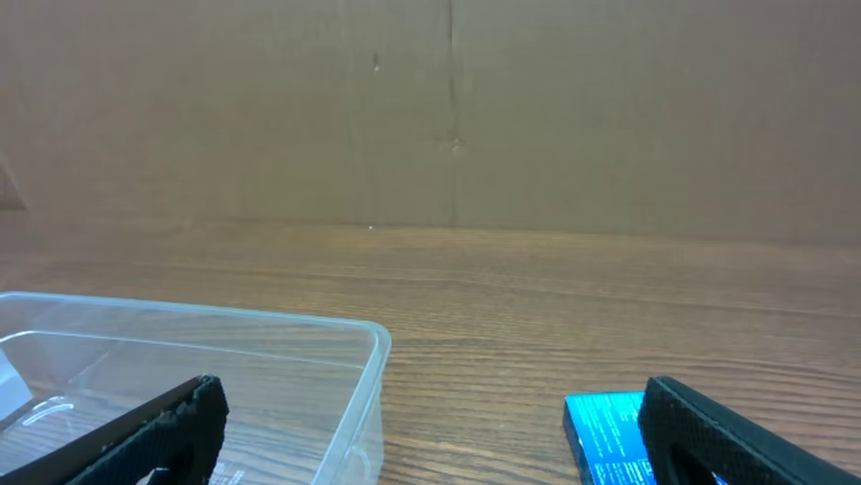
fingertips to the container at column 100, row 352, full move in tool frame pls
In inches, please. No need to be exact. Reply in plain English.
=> In the end effector's own frame, reaching the container at column 100, row 352 takes a move of 10 inches left, 6 inches down and 7 inches forward.
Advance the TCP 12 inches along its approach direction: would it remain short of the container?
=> No.
